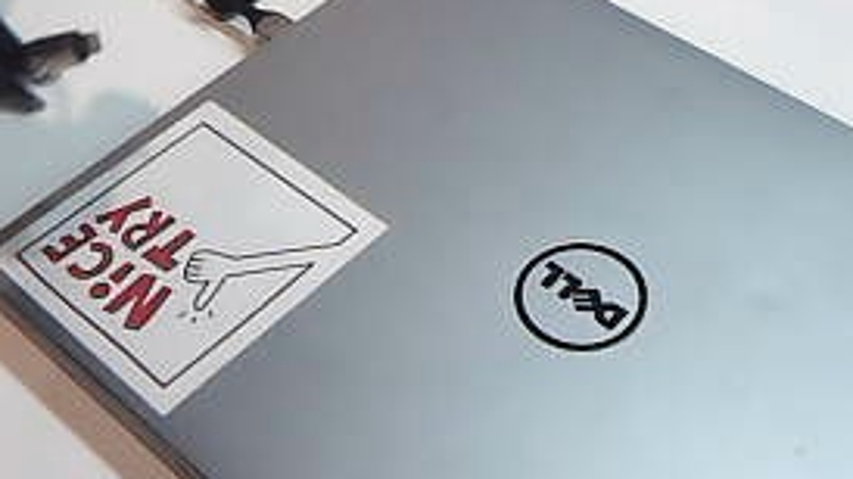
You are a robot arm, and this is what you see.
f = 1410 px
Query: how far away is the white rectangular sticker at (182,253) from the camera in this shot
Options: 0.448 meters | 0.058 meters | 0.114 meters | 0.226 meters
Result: 0.448 meters
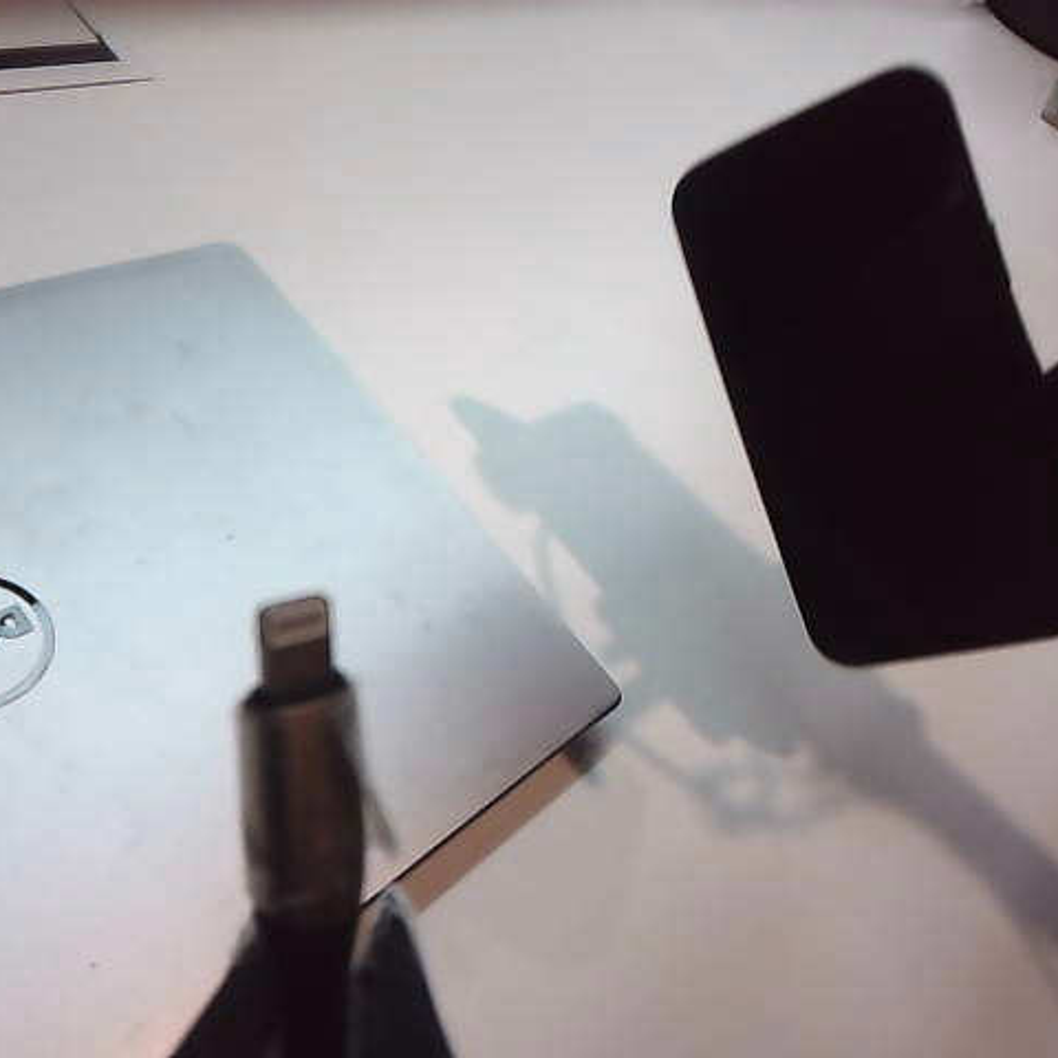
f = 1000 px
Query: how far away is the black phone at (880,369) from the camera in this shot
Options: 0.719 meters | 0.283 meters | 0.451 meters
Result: 0.283 meters
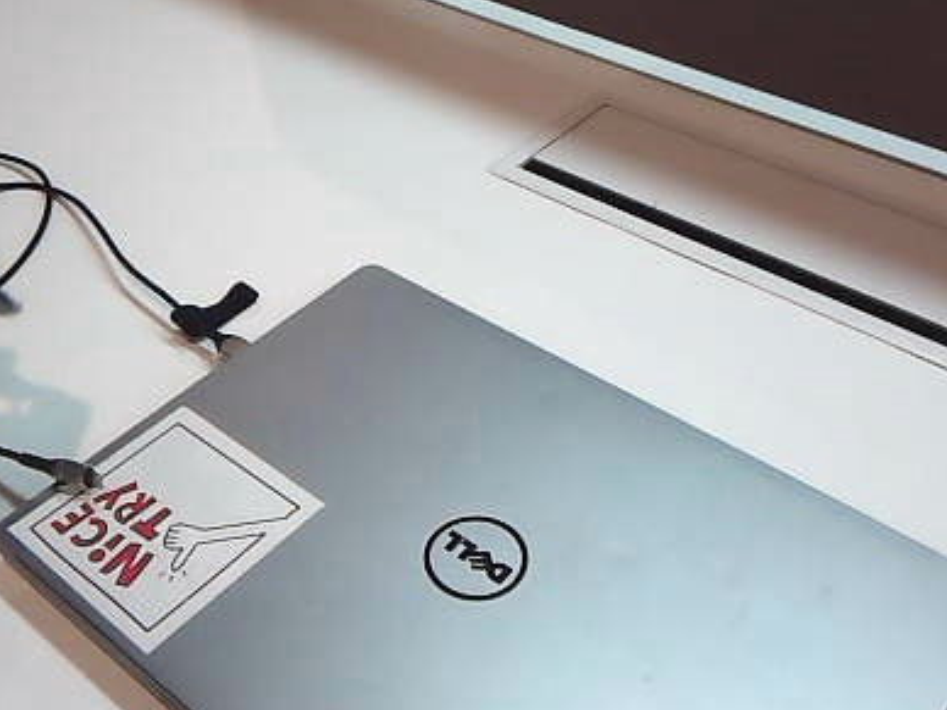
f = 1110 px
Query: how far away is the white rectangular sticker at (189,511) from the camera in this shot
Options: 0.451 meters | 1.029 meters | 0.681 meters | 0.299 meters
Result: 0.451 meters
